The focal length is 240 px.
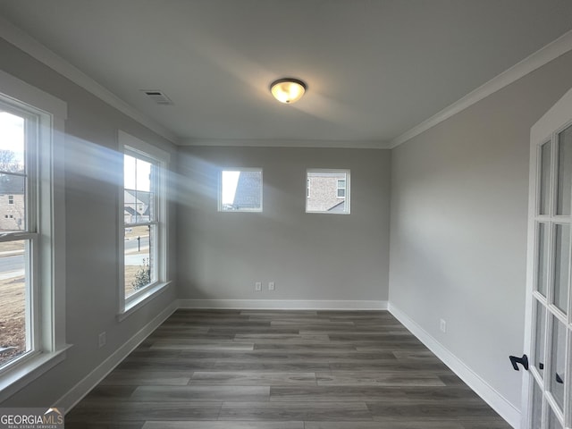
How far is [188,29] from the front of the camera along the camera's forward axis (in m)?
1.38

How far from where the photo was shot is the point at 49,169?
166 centimetres

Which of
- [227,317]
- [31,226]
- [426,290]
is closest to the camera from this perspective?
[31,226]

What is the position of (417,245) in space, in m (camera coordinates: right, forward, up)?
(1.60, 2.97, -0.37)

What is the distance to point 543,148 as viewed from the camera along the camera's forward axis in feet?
4.16

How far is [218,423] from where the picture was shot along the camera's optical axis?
5.60 feet

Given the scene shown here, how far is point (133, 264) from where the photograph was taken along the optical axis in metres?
2.80

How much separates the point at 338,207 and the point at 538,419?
2777 millimetres

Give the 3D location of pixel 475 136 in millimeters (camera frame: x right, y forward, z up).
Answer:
(1604, 2066, 660)

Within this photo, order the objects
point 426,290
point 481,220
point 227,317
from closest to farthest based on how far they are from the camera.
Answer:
point 481,220
point 426,290
point 227,317

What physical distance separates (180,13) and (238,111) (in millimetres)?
1258

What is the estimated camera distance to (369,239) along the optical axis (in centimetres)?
371

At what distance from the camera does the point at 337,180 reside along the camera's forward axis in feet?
12.3

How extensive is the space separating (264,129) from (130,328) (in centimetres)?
271

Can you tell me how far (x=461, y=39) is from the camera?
1421mm

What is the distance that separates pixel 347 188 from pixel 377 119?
119cm

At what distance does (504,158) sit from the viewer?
5.92 ft

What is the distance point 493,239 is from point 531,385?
97cm

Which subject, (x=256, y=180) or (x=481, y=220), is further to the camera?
(x=256, y=180)

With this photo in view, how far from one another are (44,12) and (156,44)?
519 mm

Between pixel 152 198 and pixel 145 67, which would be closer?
pixel 145 67

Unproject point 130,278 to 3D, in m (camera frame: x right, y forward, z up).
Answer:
(-1.75, 2.77, -0.72)

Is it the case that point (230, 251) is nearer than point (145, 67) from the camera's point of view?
No
